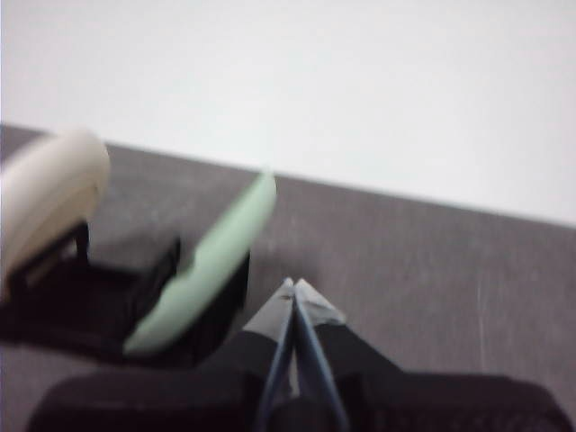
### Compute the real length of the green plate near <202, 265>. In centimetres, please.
about 16.4 centimetres

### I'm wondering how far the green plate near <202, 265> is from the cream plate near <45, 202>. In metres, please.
about 0.148 metres

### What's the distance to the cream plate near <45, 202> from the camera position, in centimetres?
about 31.7 centimetres

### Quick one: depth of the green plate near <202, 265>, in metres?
about 0.266 metres

